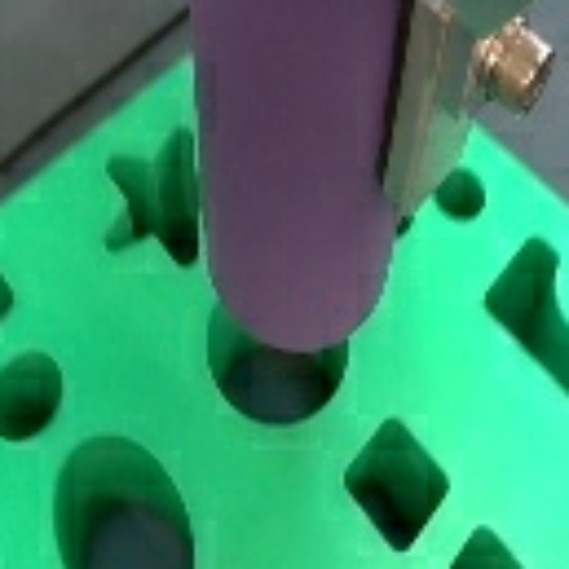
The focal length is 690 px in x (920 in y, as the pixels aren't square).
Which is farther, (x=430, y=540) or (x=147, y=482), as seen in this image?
(x=147, y=482)

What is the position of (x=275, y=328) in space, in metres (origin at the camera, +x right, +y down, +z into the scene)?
(-0.002, 0.008, 0.164)

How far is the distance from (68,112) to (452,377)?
232mm

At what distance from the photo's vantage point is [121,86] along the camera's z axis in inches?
14.82

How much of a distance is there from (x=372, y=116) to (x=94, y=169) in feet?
0.637

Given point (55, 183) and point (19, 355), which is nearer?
point (19, 355)

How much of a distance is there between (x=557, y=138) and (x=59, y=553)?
0.293 meters

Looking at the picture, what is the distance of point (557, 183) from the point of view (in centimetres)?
36.0

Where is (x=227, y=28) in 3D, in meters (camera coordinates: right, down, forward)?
(-0.010, -0.033, 0.115)

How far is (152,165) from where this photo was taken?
0.972ft

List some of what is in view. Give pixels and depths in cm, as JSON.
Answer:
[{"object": "tall muted-purple cylinder peg", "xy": [297, 81], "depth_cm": 11.6}]

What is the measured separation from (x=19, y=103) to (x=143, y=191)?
0.093 metres

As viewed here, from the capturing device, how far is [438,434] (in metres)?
0.245

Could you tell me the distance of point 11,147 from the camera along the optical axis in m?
0.348

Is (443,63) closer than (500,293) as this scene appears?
Yes

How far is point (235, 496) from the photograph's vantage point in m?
0.234

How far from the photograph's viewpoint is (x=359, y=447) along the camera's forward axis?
0.796ft

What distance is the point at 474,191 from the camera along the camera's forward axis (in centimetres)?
29.9
